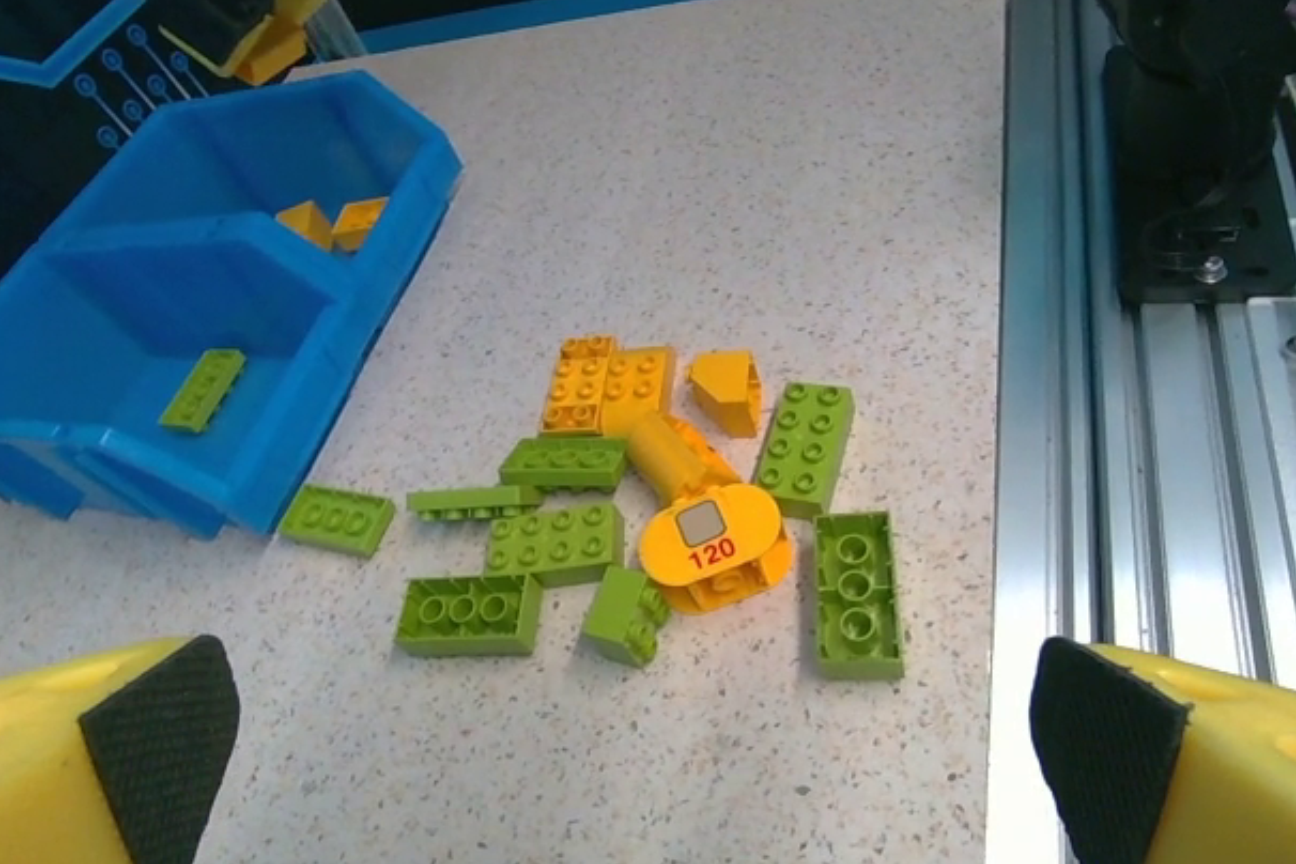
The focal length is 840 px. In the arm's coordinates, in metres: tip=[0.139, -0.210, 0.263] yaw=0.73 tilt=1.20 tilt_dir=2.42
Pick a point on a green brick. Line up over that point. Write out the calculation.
Green brick: at (452, 614)
Where the gripper would land: below the picture
Error right in the picture ≈ -0.161 m
Error up in the picture ≈ 0.132 m
Picture right, in the arm's axes = (cos(yaw), sin(yaw)) = (cos(0.73), sin(0.73)) = (0.745, 0.667)
Picture up, in the arm's axes = (-sin(yaw), cos(yaw)) = (-0.667, 0.745)
Move = error right × picture right + error up × picture up = -0.161 × (0.745, 0.667) + 0.132 × (-0.667, 0.745) = (-0.208, -0.009) m
Target = tip + move = (0.139, -0.210) + (-0.208, -0.009) = (-0.069, -0.219) m
Distance to move = √((-0.208)² + (-0.009)²) = 0.208 m
Lined up before the move (within 0.02 m)? 0.208 ≥ 0.02, so no
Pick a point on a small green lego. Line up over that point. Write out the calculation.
Small green lego: at (565, 546)
Where the gripper would land: below the picture
Error right in the picture ≈ -0.107 m
Error up in the picture ≈ 0.160 m
Picture right, in the arm's axes = (cos(yaw), sin(yaw)) = (cos(0.73), sin(0.73)) = (0.745, 0.667)
Picture up, in the arm's axes = (-sin(yaw), cos(yaw)) = (-0.667, 0.745)
Move = error right × picture right + error up × picture up = -0.107 × (0.745, 0.667) + 0.160 × (-0.667, 0.745) = (-0.186, 0.048) m
Target = tip + move = (0.139, -0.210) + (-0.186, 0.048) = (-0.047, -0.162) m
Distance to move = √((-0.186)² + 0.048²) = 0.192 m
Lined up before the move (within 0.02 m)? 0.192 ≥ 0.02, so no
